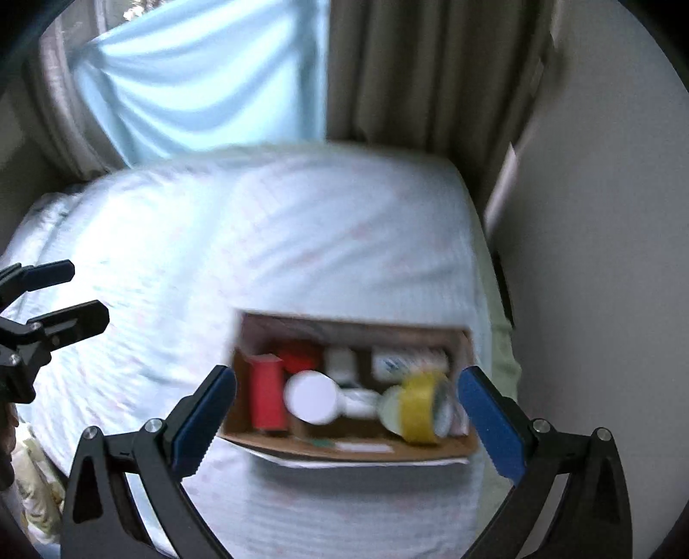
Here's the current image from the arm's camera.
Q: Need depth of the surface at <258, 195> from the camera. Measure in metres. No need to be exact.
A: The camera is 0.56 m from the surface at <258, 195>.
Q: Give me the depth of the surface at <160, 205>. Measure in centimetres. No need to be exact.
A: Roughly 57 cm from the viewpoint.
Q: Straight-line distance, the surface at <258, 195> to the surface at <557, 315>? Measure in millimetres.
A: They're about 721 mm apart.
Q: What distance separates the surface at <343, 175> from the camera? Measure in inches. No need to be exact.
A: Somewhere near 23 in.
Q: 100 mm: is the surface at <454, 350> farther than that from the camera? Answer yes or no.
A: yes
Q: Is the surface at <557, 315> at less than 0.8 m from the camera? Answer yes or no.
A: yes
